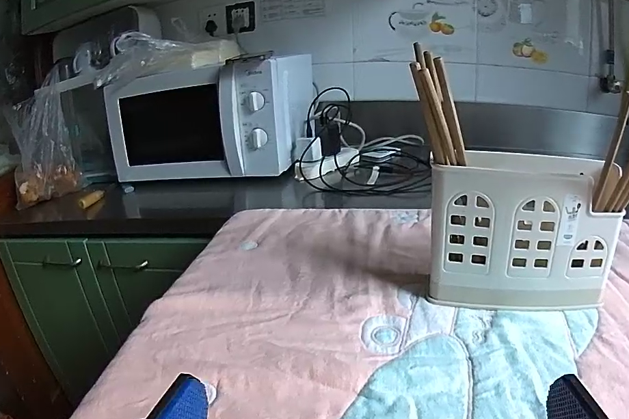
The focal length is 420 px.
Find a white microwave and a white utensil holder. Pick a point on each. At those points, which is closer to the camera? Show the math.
White microwave: pixel (230, 120), depth ≈ 76.5 cm
White utensil holder: pixel (519, 238), depth ≈ 37.7 cm
Depths: 37.7 < 76.5
Closer to the camera: white utensil holder
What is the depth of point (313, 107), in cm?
103.5
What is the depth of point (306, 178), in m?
0.846
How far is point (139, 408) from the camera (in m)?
0.287
